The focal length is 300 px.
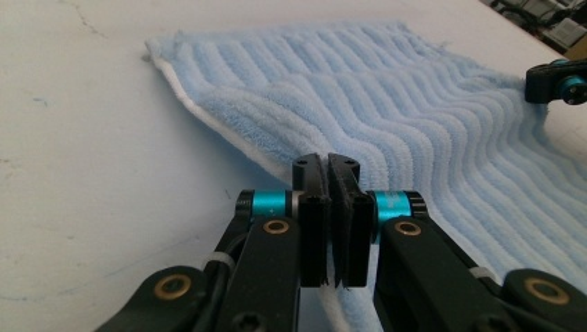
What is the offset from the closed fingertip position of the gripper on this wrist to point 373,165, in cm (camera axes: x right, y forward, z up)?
(3.2, 4.5, 0.6)

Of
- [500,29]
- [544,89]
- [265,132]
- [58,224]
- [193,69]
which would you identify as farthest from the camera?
[500,29]

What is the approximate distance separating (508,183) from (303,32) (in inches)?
7.25

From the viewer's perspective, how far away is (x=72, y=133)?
0.430ft

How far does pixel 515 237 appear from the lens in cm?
16.8

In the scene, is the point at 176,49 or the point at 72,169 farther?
the point at 176,49

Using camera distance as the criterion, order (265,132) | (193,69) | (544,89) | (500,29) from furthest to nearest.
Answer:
(500,29) > (544,89) > (193,69) > (265,132)

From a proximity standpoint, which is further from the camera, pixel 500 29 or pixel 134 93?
pixel 500 29

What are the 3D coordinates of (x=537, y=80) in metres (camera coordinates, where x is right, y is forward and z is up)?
(0.182, 0.221, 0.062)

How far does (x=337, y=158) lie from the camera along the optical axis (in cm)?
11.0

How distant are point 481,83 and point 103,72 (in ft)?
0.860

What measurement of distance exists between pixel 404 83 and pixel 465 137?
59mm

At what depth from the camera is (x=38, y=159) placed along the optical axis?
12.0 centimetres

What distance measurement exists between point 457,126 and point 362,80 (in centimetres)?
7.0

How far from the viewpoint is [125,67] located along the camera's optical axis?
16.6cm

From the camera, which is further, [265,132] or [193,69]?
[193,69]

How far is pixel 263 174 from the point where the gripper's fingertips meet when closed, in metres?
0.037

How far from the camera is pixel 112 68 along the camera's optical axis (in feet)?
0.532

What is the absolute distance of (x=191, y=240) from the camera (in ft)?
0.386

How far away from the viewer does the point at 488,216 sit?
0.173 m

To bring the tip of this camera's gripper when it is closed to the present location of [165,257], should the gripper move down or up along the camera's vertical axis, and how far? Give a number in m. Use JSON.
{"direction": "down", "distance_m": 0.028}

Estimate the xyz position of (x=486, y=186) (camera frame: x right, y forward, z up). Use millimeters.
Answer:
(124, 190, -14)

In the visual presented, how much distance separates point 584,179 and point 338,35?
0.220 metres

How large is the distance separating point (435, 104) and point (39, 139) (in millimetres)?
230

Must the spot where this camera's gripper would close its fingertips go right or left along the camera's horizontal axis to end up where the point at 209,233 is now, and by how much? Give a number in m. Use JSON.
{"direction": "left", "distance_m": 0.044}

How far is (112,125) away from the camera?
14.0cm

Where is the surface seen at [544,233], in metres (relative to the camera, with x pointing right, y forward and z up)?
(0.150, 0.177, -0.041)
